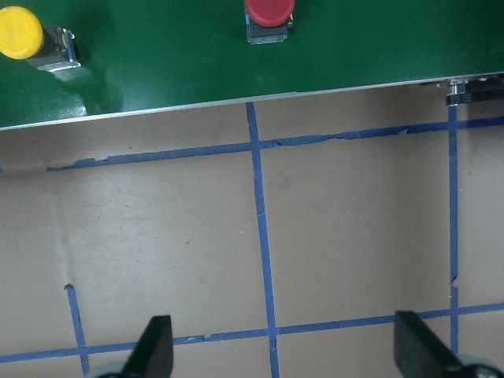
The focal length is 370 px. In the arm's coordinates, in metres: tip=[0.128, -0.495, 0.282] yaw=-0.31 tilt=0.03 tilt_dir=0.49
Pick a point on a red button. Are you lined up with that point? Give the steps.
Red button: at (269, 12)
Where the gripper would land: (259, 214)
Gap right in the picture ≈ 0.008 m
Gap up in the picture ≈ 0.192 m
Picture right, in the arm's axes = (cos(yaw), sin(yaw)) = (cos(-0.31), sin(-0.31)) = (0.952, -0.305)
Picture up, in the arm's axes = (-sin(yaw), cos(yaw)) = (0.305, 0.952)
Move = gap right × picture right + gap up × picture up = 0.008 × (0.952, -0.305) + 0.192 × (0.305, 0.952) = (0.066, 0.180) m
Goal = tip + move = (0.128, -0.495) + (0.066, 0.180) = (0.194, -0.315) m
Distance to move = √(0.066² + 0.180²) = 0.192 m
Lined up (within 0.02 m)? 0.192 ≥ 0.02, so no
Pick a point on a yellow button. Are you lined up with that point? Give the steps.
Yellow button: at (20, 34)
Where the gripper would land: (259, 214)
Gap right in the picture ≈ -0.192 m
Gap up in the picture ≈ 0.173 m
Picture right, in the arm's axes = (cos(yaw), sin(yaw)) = (cos(-0.31), sin(-0.31)) = (0.952, -0.305)
Picture up, in the arm's axes = (-sin(yaw), cos(yaw)) = (0.305, 0.952)
Move = gap right × picture right + gap up × picture up = -0.192 × (0.952, -0.305) + 0.173 × (0.305, 0.952) = (-0.130, 0.223) m
Goal = tip + move = (0.128, -0.495) + (-0.130, 0.223) = (-0.002, -0.272) m
Distance to move = √((-0.130)² + 0.223²) = 0.258 m
Lined up (within 0.02 m)? 0.258 ≥ 0.02, so no
